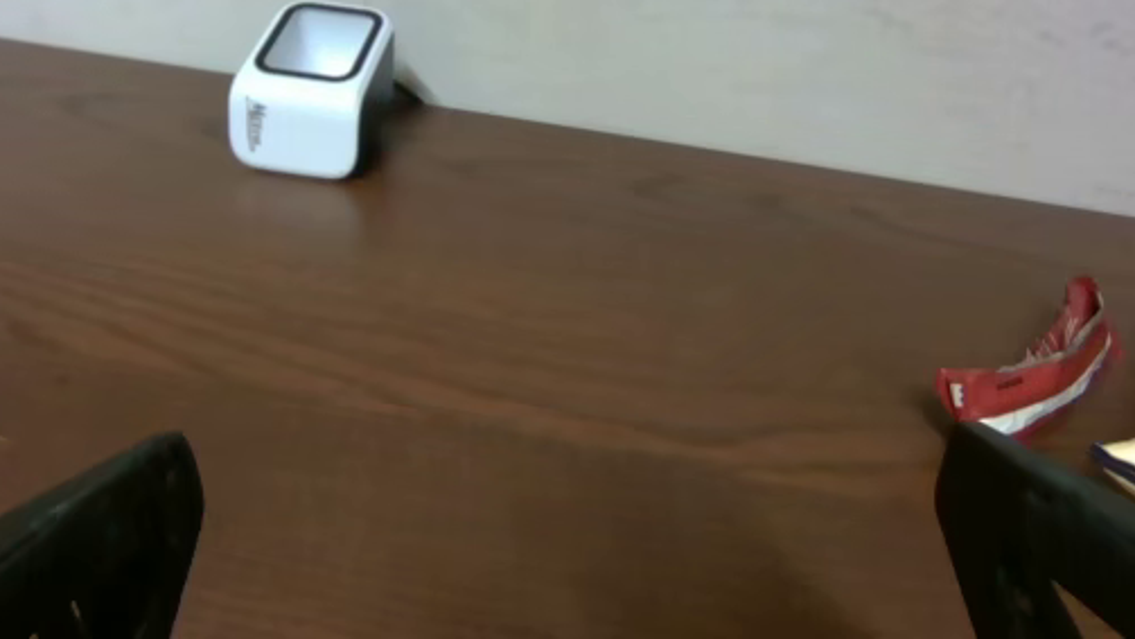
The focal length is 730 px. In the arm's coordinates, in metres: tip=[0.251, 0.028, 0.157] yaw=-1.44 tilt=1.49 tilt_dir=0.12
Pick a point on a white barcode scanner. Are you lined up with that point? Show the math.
White barcode scanner: pixel (314, 77)
Going straight down, the gripper lands: below the image
Gap right in the image ≈ -0.150 m
Gap up in the image ≈ 0.393 m
Image right, in the arm's axes = (cos(yaw), sin(yaw)) = (cos(-1.44), sin(-1.44)) = (0.130, -0.991)
Image up, in the arm's axes = (-sin(yaw), cos(yaw)) = (0.991, 0.130)
Move = gap right × image right + gap up × image up = -0.150 × (0.130, -0.991) + 0.393 × (0.991, 0.130) = (0.370, 0.200) m
New position = tip + move = (0.251, 0.028) + (0.370, 0.200) = (0.621, 0.228) m
Length of the move = √(0.370² + 0.200²) = 0.421 m
Lined up (within 0.02 m)? 0.421 ≥ 0.02, so no
